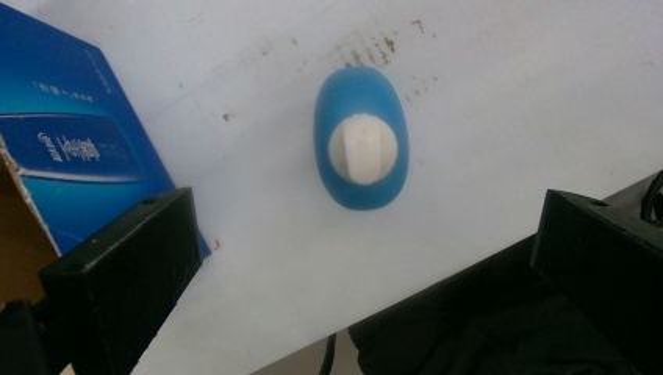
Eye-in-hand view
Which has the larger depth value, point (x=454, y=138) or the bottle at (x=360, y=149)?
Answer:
point (x=454, y=138)
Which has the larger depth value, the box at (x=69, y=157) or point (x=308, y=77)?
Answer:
point (x=308, y=77)
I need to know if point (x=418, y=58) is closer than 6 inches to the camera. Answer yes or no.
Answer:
no
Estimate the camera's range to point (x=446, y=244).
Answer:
353 millimeters
